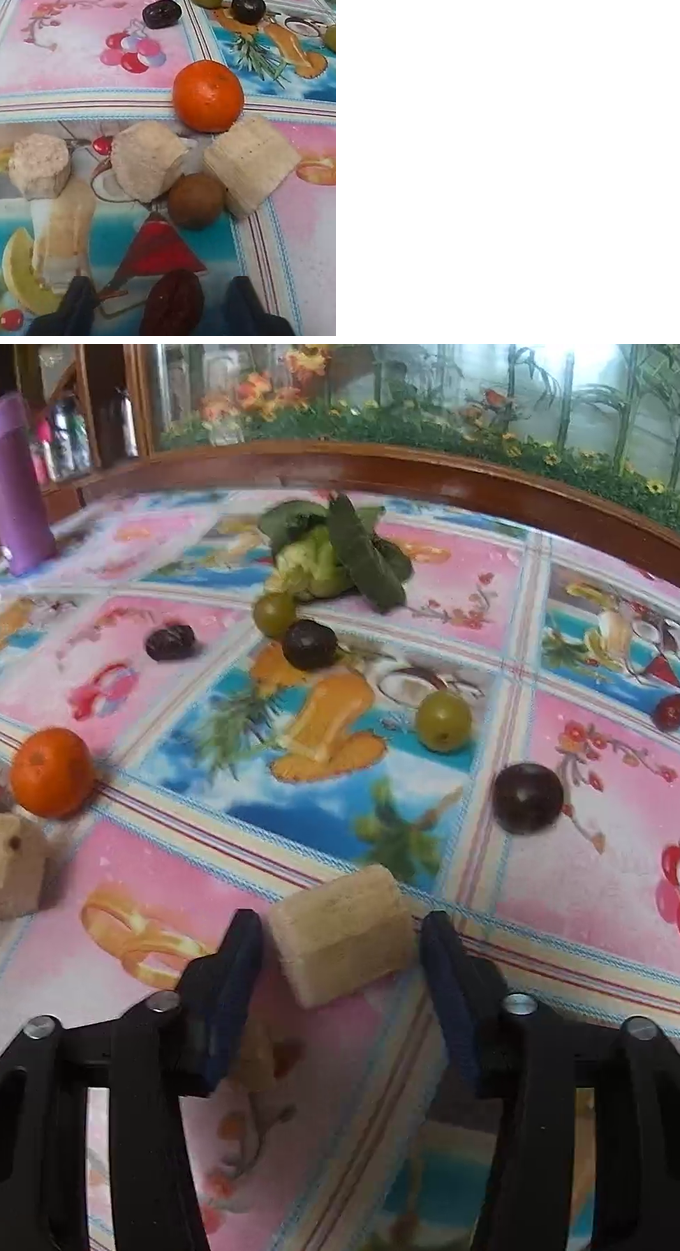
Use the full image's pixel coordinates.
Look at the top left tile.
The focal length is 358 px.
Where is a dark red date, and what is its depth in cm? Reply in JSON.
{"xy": [169, 319], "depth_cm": 11.1}
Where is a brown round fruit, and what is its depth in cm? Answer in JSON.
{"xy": [195, 200], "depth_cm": 13.1}
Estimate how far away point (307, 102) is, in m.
0.199
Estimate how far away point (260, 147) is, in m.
0.130
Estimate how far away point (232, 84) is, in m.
0.157
